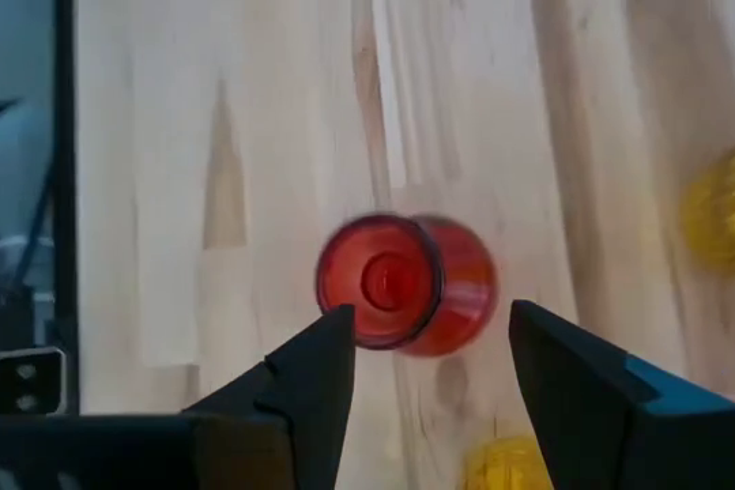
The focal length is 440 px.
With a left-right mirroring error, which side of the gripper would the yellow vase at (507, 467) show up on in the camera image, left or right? left
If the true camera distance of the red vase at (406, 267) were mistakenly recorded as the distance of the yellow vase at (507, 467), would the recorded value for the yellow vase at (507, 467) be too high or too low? too low
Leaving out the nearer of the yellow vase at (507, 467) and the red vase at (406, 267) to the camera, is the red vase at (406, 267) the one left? no
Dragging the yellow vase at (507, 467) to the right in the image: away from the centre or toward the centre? away from the centre
